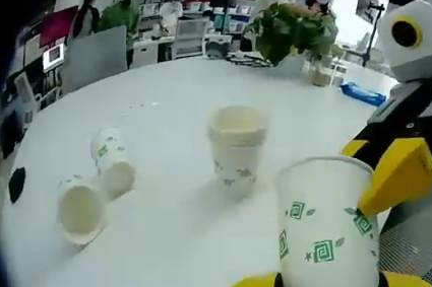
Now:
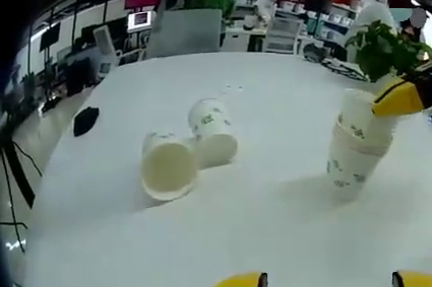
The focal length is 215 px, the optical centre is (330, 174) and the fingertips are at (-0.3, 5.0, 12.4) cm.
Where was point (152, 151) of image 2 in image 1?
[61, 199]
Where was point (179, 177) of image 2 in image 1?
[92, 217]
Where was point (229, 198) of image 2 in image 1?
[137, 224]
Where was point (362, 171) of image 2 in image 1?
[245, 165]
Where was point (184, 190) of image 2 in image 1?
[99, 227]
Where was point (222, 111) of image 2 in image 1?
[115, 138]
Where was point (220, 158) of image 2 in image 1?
[123, 186]
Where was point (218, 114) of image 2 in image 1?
[112, 142]
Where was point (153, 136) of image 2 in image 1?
[61, 184]
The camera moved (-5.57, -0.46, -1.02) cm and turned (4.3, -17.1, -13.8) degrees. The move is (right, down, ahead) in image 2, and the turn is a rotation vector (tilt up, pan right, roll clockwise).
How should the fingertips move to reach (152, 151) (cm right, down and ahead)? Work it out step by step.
Match in image 1: (61, 199)
Lens distortion: too large to triangulate
Depth by eye ≈ 16.6 cm
Right of the camera ≈ -18.6 cm
Down from the camera ≈ -2.4 cm
From the fingertips = (right, down, depth) - fingertips = (-18.6, -2.4, 16.6) - (-0.3, 5.0, 12.4) = (-18.3, -7.4, 4.2) cm
Between the fingers? no
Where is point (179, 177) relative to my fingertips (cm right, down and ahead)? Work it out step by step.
Match in image 1: (92, 217)
Lens distortion: too large to triangulate
Depth by eye ≈ 20.7 cm
Right of the camera ≈ -17.7 cm
Down from the camera ≈ 0.5 cm
From the fingertips = (right, down, depth) - fingertips = (-17.7, 0.5, 20.7) - (-0.3, 5.0, 12.4) = (-17.4, -4.5, 8.3) cm
Between the fingers? no
